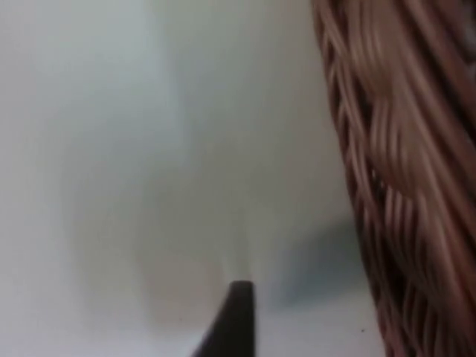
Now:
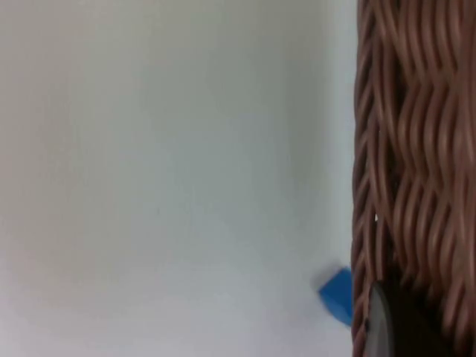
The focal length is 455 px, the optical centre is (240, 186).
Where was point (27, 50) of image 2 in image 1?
out of view
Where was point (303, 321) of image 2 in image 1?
out of view
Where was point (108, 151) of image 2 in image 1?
out of view
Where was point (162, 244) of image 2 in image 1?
out of view
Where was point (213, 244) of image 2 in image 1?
out of view
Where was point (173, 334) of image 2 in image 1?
out of view
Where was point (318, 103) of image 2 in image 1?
out of view
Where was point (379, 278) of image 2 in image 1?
on the gripper
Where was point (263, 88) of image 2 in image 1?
out of view
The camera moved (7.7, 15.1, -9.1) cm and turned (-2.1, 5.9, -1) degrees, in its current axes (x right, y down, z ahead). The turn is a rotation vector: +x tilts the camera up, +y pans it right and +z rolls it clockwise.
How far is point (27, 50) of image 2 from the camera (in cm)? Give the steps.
Match in image 1: out of view, so can't triangulate
Depth by eye ≈ 22.7 cm
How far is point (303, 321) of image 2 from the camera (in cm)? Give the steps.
Match in image 1: out of view, so can't triangulate
Depth by eye ≈ 33.2 cm
